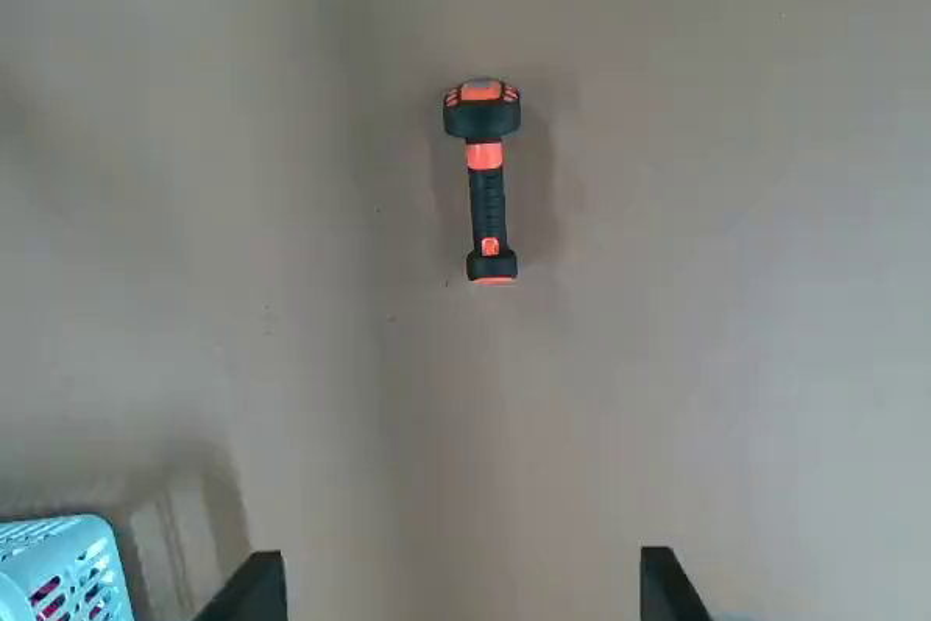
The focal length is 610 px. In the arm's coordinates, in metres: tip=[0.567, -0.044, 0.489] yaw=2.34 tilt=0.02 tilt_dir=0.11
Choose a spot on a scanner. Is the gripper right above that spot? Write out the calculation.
Scanner: pixel (484, 177)
Spot straight below the gripper: (501, 330)
Error right in the image ≈ -0.014 m
Error up in the image ≈ 0.147 m
Image right, in the arm's axes = (cos(yaw), sin(yaw)) = (cos(2.34), sin(2.34)) = (-0.696, 0.718)
Image up, in the arm's axes = (-sin(yaw), cos(yaw)) = (-0.718, -0.696)
Move = error right × image right + error up × image up = -0.014 × (-0.696, 0.718) + 0.147 × (-0.718, -0.696) = (-0.096, -0.112) m
New position = tip + move = (0.567, -0.044) + (-0.096, -0.112) = (0.471, -0.156) m
Length of the move = √((-0.096)² + (-0.112)²) = 0.148 m
Lined up (within 0.02 m)? 0.148 ≥ 0.02, so no
